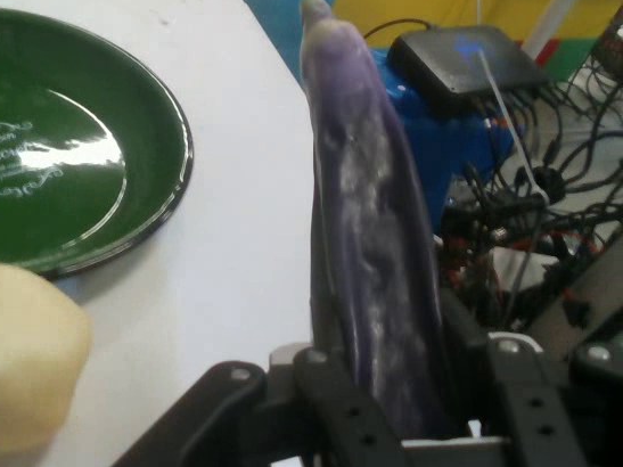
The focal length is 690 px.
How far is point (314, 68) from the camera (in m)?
0.194
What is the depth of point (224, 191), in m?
0.443
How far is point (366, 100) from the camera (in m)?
0.187
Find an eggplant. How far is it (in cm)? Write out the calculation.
Position in the image: (374, 254)
Opposite edges: (312, 224), (425, 208)
Size in pixels = √((425 - 312)² + (224 - 208)²) = 114 px
Physical size ≈ 3.0 cm
Distance from the camera = focal length · physical size / size in pixels = 690 · 3.0 / 114 = 18.2 cm
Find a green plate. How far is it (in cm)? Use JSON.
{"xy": [44, 147], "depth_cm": 42.1}
